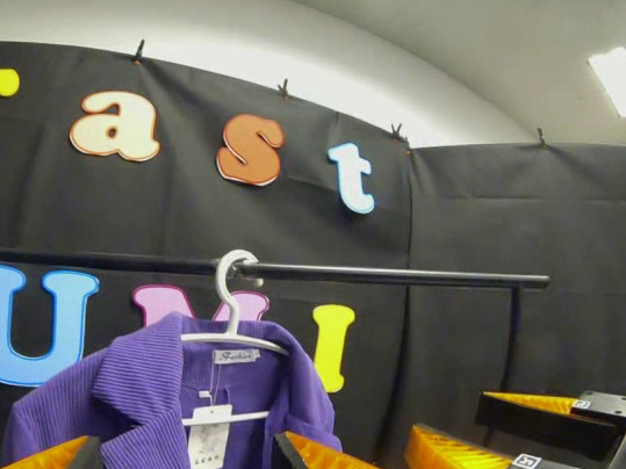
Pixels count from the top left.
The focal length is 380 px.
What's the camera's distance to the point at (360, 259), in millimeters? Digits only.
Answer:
1113
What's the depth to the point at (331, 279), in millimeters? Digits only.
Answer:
371
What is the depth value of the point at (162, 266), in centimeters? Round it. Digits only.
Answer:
33
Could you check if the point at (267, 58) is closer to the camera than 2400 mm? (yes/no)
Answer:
yes
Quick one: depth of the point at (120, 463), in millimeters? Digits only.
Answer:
184
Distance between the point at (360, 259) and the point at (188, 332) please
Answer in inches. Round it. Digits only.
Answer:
33
